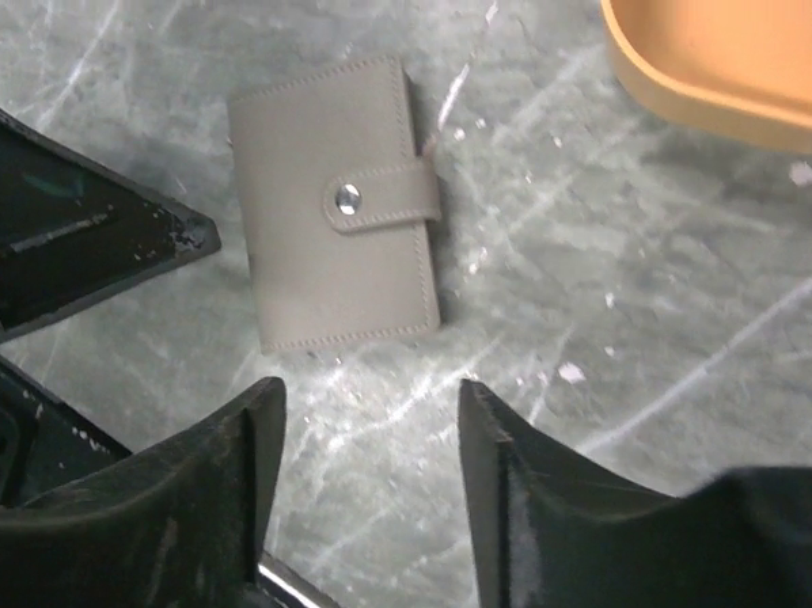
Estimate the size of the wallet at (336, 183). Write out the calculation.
True size: about 10.2 cm
Edge pixels: (319, 72), (360, 339)
Size in pixels = sqrt((360 - 319)^2 + (339 - 72)^2) = 270 px
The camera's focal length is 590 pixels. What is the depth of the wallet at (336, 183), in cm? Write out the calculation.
Depth = focal length * true size / size in pixels = 590 * 10.2 / 270 = 22.3 cm
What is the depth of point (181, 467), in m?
0.091
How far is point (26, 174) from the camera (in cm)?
17.2
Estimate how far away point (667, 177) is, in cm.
19.6
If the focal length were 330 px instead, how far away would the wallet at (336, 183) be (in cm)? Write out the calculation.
Depth = focal length * true size / size in pixels = 330 * 10.2 / 270 = 12.5 cm
